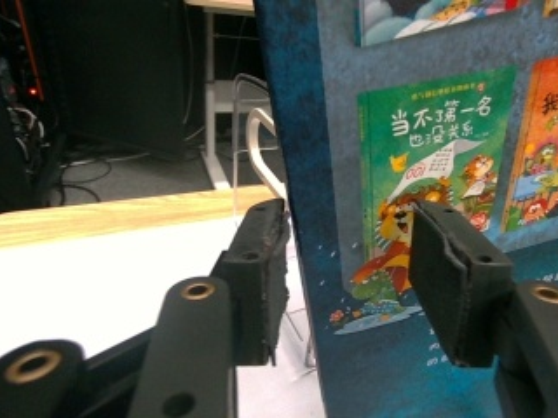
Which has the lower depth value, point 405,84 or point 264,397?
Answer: point 405,84
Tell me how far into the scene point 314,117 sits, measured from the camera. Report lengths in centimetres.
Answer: 8.0cm
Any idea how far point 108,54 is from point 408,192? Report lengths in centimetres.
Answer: 168.0cm
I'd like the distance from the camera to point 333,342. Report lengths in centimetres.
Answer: 10.6cm
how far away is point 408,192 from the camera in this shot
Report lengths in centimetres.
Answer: 9.3cm
